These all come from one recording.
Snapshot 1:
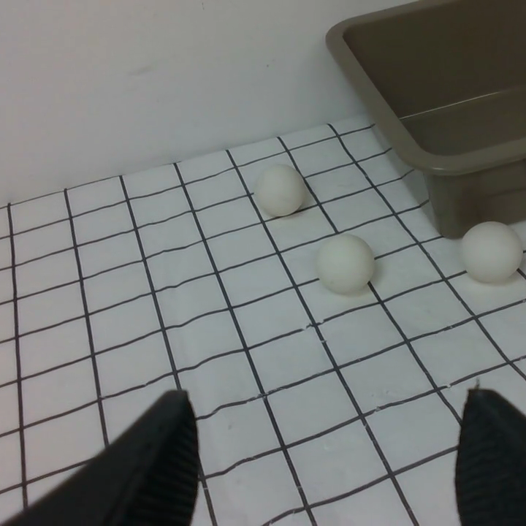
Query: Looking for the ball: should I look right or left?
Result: Right.
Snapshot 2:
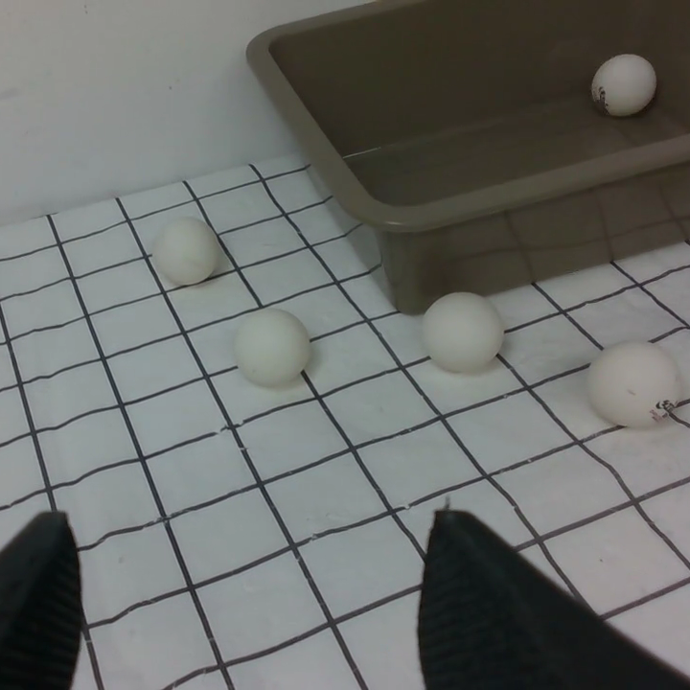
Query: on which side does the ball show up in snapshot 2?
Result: Right.
